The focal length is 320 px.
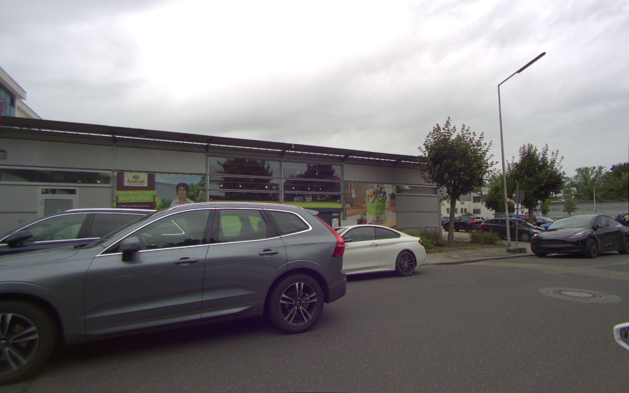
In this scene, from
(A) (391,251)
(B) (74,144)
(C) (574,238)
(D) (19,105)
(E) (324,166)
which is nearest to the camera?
(A) (391,251)

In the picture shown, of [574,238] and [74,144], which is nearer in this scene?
[574,238]

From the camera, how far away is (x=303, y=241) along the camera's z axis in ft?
14.3

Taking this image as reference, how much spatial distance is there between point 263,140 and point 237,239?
1218 cm

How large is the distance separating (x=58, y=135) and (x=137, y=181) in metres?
3.24

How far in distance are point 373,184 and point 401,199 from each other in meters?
2.42

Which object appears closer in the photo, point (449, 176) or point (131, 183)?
point (131, 183)

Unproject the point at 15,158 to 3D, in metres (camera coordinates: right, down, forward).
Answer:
(-11.43, -1.49, 12.23)

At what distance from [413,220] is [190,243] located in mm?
18697

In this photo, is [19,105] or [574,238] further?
[19,105]

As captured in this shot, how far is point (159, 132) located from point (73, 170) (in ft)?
11.8

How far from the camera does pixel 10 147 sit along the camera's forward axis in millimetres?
12206

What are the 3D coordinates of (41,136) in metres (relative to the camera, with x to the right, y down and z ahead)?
(-10.81, -2.34, 12.65)

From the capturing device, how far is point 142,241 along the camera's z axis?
347 centimetres

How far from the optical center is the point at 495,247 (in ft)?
50.2

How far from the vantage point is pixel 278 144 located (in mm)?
16675

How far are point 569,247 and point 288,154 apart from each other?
1270 cm

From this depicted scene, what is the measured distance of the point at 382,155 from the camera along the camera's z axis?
1951 cm

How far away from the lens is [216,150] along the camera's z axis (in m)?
15.5

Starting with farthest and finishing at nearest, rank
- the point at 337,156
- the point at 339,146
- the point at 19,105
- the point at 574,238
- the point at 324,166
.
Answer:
1. the point at 19,105
2. the point at 324,166
3. the point at 337,156
4. the point at 339,146
5. the point at 574,238

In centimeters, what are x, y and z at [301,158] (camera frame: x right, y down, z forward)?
(-81, -212, 1742)

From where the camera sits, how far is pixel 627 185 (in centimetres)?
3177

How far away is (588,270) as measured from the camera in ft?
26.9
